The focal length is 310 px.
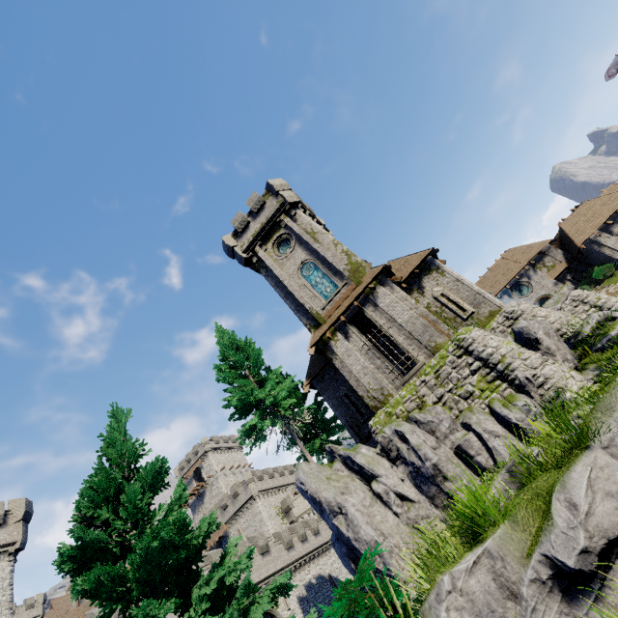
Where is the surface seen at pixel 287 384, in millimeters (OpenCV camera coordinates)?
(-1404, 4899, 19969)

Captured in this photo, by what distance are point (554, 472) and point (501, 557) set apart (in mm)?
1463

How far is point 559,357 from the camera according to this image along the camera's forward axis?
41.0ft

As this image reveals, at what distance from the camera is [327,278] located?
21.2 m

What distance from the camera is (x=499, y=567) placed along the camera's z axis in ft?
12.6

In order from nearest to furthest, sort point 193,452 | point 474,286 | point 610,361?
point 610,361 → point 474,286 → point 193,452

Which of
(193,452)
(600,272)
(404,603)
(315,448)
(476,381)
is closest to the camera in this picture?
(404,603)

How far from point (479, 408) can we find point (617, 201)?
96.9 feet

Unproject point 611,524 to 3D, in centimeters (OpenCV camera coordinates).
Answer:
(343, 245, 351)

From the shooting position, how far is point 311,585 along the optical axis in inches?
1361

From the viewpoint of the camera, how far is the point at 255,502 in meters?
49.2

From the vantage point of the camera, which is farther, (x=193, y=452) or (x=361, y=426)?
(x=193, y=452)

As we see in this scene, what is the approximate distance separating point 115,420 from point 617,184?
47.5 meters

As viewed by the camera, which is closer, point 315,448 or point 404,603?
point 404,603

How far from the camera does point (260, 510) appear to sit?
48531 millimetres

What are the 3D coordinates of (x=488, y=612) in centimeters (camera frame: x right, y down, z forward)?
(212, 360, 366)

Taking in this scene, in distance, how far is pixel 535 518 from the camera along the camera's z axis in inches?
157

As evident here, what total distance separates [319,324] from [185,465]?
6296 centimetres

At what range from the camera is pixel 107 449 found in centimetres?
1015

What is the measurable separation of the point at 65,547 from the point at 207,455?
64.3 meters

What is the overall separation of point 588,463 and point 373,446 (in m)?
15.9

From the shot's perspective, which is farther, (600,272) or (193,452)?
(193,452)

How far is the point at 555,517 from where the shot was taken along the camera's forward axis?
3.61 meters
